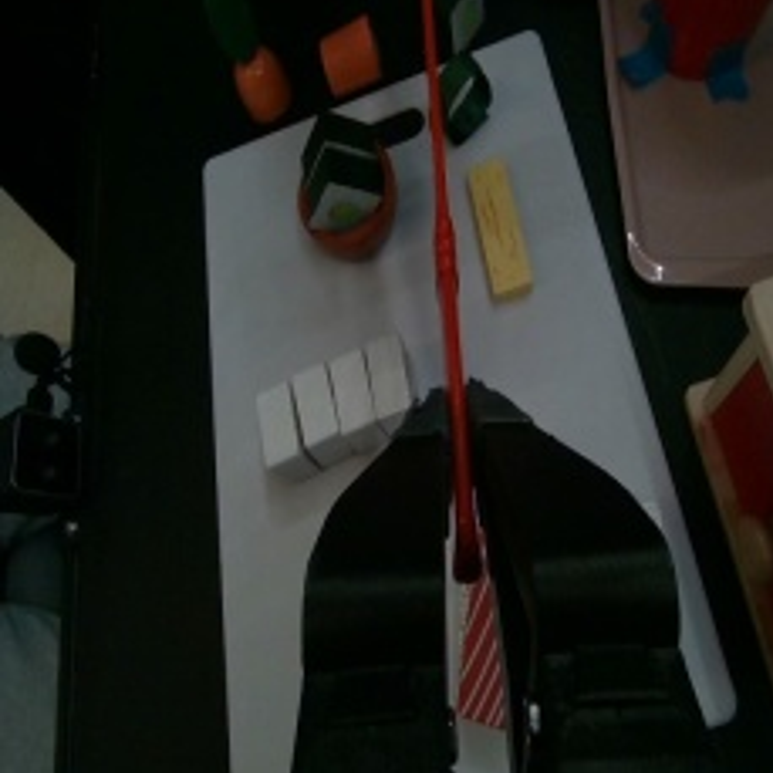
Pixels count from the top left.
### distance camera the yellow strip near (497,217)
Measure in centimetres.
35.3

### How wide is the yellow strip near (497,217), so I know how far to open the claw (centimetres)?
2.4

